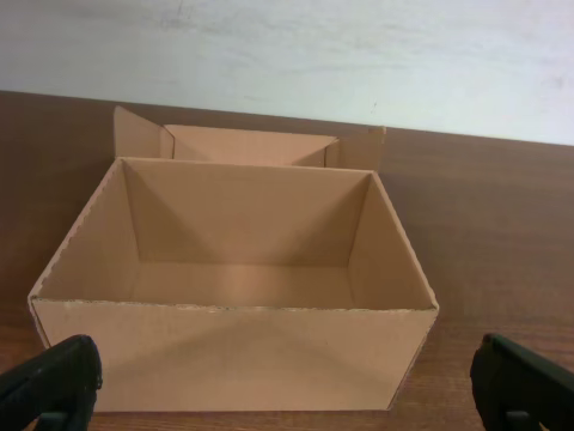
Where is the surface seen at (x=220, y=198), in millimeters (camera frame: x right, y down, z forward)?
(-51, -13, 300)

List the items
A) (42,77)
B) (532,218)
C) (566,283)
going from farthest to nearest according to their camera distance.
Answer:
(42,77) → (532,218) → (566,283)

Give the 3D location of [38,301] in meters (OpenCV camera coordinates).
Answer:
(-0.108, 0.037, 0.168)

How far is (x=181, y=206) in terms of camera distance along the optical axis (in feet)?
0.992

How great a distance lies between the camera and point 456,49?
546 mm

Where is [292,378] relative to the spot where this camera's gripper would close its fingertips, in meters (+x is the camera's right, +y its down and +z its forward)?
(0.002, 0.057, 0.120)

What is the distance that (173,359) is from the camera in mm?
198

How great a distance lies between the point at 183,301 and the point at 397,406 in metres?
0.173

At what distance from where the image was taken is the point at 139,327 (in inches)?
7.15

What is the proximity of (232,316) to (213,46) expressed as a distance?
479 millimetres

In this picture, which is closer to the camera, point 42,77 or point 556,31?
point 556,31

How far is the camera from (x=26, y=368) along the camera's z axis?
0.243 ft

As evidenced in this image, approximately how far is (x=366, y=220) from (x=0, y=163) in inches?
16.28

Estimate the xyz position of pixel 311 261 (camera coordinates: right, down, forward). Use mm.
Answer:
(22, 41, 343)

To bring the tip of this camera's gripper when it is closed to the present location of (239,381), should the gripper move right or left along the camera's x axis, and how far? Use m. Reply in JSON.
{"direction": "left", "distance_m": 0.027}

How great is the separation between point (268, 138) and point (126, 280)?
20.6 cm

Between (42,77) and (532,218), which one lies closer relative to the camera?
(532,218)

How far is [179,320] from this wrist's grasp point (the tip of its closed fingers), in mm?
99

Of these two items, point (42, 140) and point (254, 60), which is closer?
point (42, 140)

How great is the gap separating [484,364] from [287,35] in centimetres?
53.8

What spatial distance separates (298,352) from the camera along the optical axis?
200mm

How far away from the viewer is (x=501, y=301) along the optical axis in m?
0.335

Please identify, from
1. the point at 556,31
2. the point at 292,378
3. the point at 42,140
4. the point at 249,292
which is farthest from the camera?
the point at 556,31

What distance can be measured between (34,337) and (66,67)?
18.19 inches

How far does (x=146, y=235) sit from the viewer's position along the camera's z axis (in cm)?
31.7

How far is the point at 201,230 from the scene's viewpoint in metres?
0.317

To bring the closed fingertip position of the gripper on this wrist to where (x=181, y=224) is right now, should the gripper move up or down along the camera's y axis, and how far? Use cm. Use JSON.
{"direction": "up", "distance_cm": 2.7}
